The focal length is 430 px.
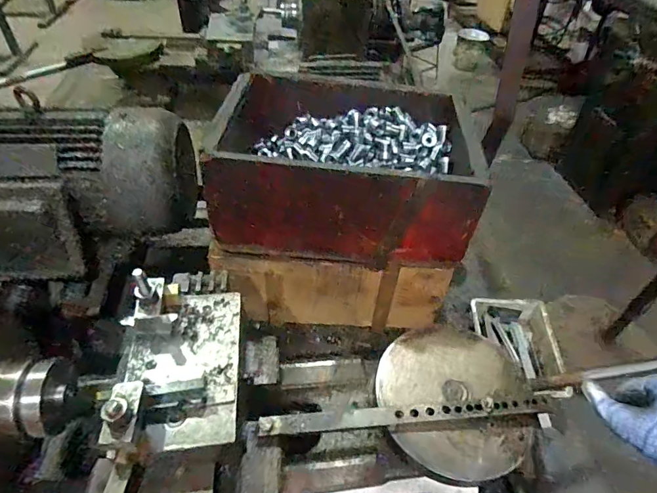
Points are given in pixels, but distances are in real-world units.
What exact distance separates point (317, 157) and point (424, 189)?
19.0 cm

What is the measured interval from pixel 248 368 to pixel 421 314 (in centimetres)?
31.0

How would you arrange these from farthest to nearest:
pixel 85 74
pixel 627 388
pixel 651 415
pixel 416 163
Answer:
pixel 85 74 > pixel 416 163 > pixel 627 388 > pixel 651 415

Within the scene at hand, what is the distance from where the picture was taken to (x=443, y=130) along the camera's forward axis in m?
0.654

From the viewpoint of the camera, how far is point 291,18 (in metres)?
1.161

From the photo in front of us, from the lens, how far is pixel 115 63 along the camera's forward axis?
3.904ft

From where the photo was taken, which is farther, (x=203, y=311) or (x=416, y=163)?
(x=416, y=163)

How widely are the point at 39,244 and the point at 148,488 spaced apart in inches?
13.50

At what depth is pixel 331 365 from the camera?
54.6cm

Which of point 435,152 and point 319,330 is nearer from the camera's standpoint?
point 435,152

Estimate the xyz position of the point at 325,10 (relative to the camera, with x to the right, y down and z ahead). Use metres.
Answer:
(-0.004, -0.629, 1.159)

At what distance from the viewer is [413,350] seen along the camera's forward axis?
538 millimetres

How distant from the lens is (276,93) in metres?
0.683

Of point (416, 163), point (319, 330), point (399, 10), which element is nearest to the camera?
point (416, 163)

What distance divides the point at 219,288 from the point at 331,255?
0.513ft

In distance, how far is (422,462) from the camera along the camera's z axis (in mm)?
458

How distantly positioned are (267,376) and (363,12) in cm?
100.0

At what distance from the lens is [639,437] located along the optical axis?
1.139 ft

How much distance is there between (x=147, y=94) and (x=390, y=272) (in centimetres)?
100.4

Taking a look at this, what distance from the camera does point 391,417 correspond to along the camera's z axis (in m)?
0.476

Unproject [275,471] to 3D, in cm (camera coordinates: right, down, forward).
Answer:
(-5.3, 22.9, 44.4)

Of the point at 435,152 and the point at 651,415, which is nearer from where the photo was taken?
the point at 651,415

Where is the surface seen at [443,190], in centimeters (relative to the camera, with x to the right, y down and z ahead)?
(14.2, -6.9, 52.3)
